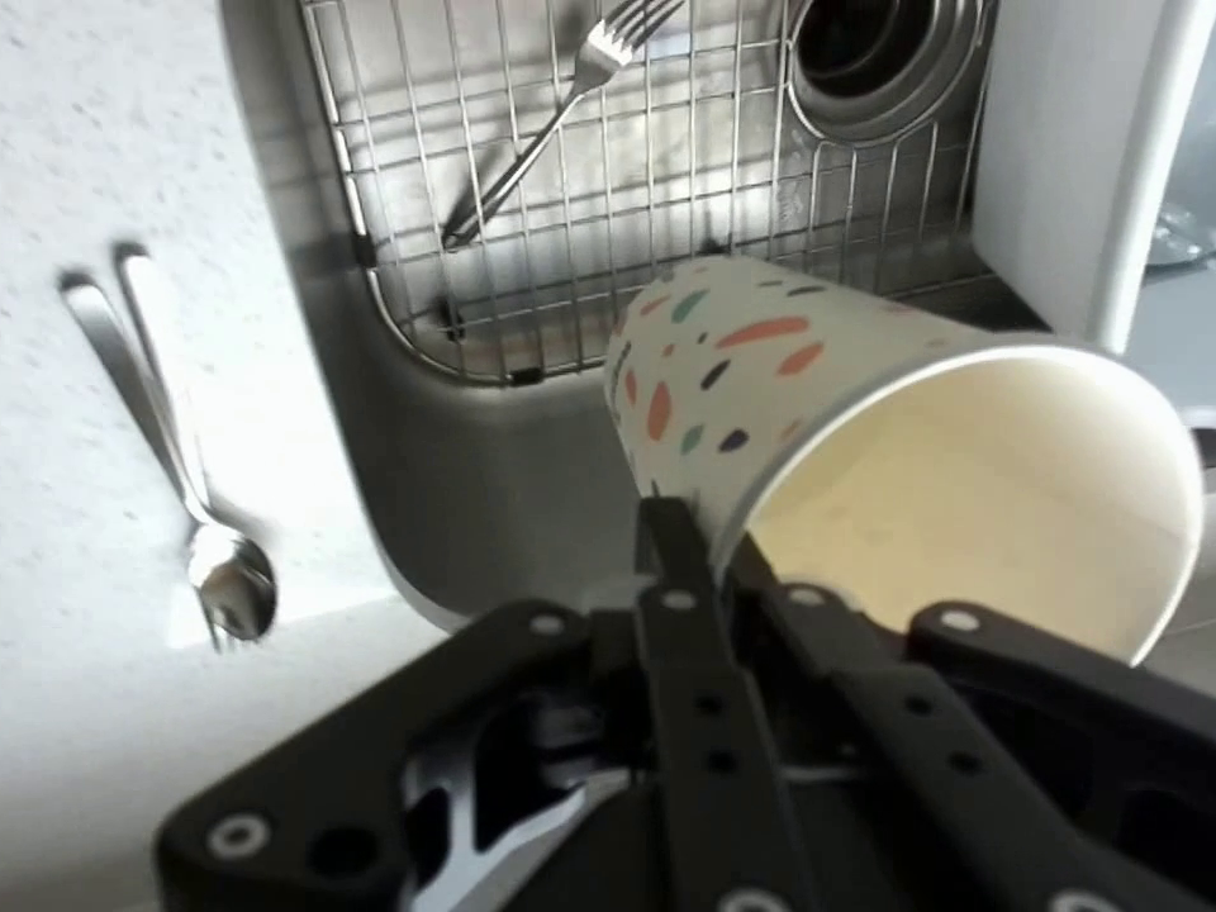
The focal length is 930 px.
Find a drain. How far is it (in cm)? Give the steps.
Pixel: (882, 52)
Endpoints: (785, 72), (978, 72)
Size in the image = 978 - 785 = 193 px
Actual size ≈ 12.5 cm
Distance = focal length · actual size / size in the image = 930 · 12.5 / 193 = 60.2 cm
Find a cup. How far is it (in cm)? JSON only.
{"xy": [944, 460], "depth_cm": 20.4}
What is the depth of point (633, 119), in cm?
55.7
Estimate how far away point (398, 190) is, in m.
0.54
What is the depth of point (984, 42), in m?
0.56
